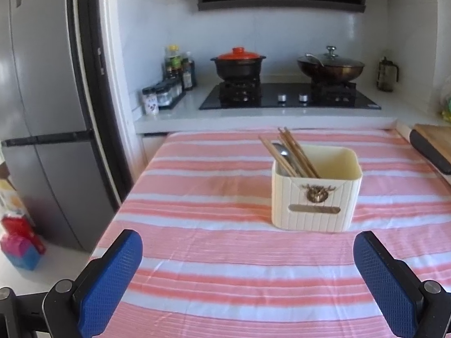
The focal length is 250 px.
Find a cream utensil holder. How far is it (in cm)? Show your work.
Location: (304, 204)
Edges: (271, 185), (359, 190)
Apparent size = sqrt((359 - 271)^2 + (190 - 185)^2) = 88 px
Physical size ≈ 15.5 cm
Depth = focal length * physical size / apparent size = 250 * 15.5 / 88 = 44.0 cm
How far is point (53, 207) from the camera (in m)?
1.115
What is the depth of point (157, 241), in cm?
45.5
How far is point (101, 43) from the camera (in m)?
0.693
